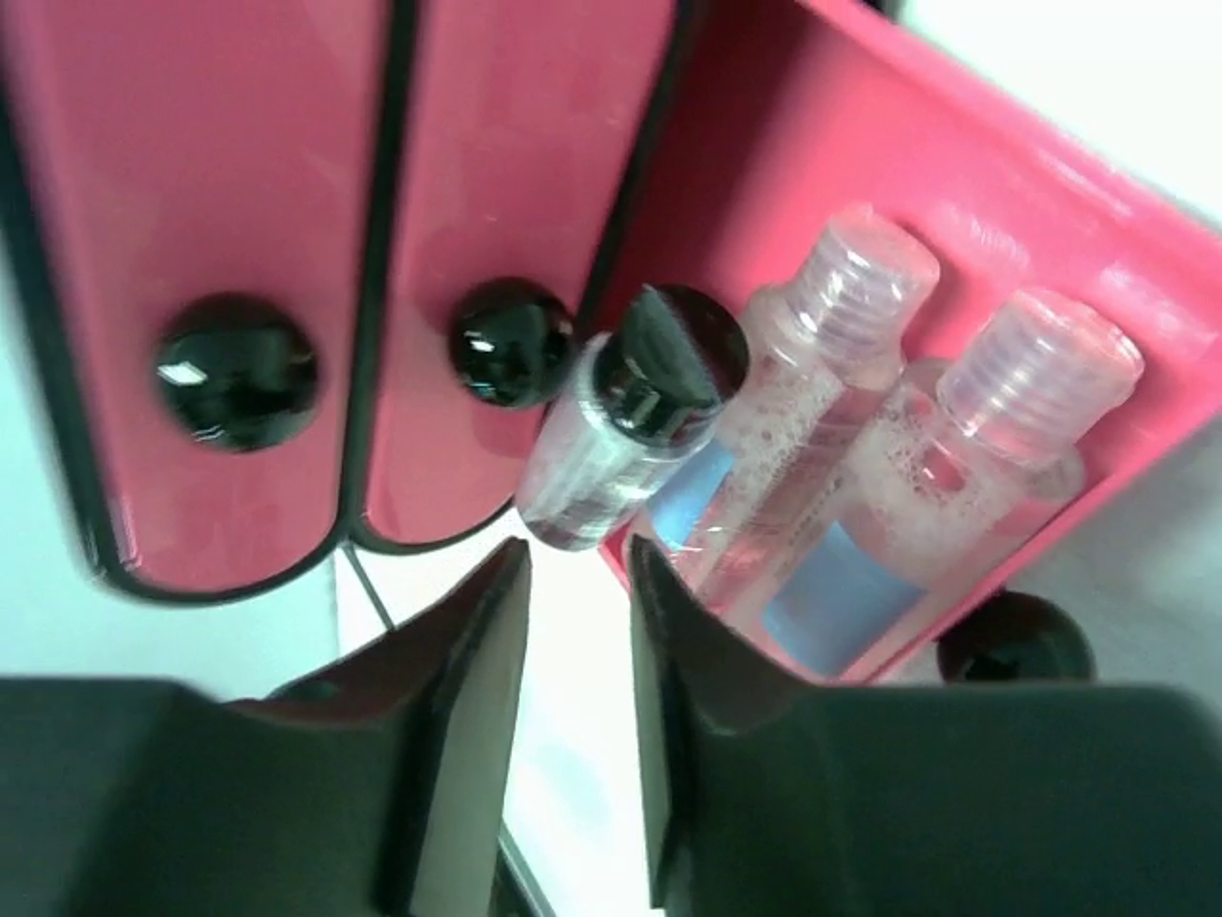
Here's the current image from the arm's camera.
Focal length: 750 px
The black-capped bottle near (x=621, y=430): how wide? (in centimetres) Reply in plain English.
Probably around 3.3 centimetres.
